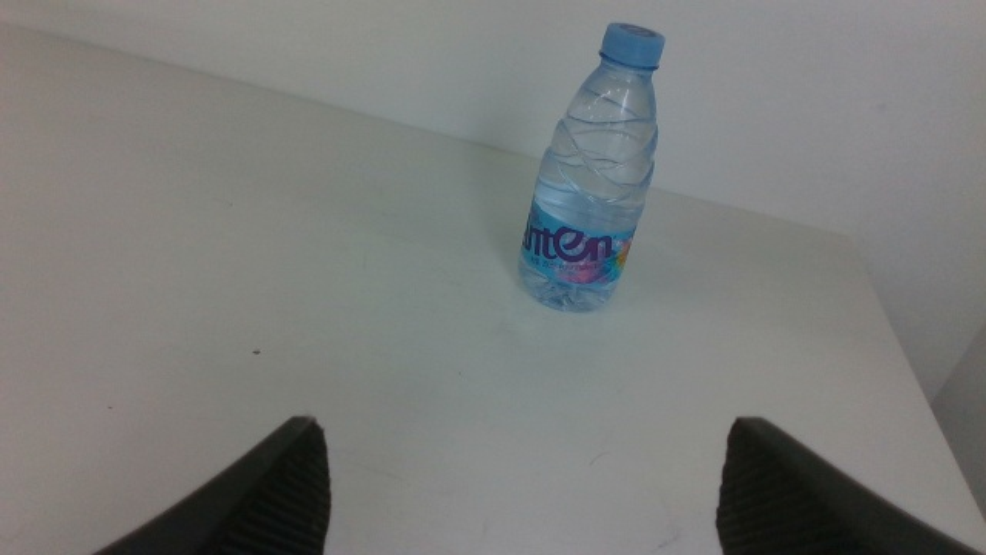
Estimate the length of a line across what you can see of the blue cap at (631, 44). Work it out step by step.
True size ≈ 3.0 cm
Edges: (604, 37), (660, 53)
Apparent size = √((660 - 604)² + (53 - 37)²) = 58 px
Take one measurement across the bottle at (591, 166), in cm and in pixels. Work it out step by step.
True size ≈ 6.0 cm
Edges: (546, 154), (649, 181)
Apparent size = √((649 - 546)² + (181 - 154)²) = 106 px
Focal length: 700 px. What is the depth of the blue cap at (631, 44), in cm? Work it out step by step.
Depth = focal length · true size / apparent size = 700 · 3.0 / 58 = 36.2 cm
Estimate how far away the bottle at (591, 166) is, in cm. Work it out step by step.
Depth = focal length · true size / apparent size = 700 · 6.0 / 106 = 39.6 cm
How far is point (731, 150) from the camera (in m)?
0.59
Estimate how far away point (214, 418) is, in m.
0.31
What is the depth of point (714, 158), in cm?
59.9
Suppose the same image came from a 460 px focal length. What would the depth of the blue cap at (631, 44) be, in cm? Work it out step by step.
Depth = focal length · true size / apparent size = 460 · 3.0 / 58 = 23.8 cm
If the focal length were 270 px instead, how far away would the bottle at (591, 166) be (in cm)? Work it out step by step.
Depth = focal length · true size / apparent size = 270 · 6.0 / 106 = 15.3 cm
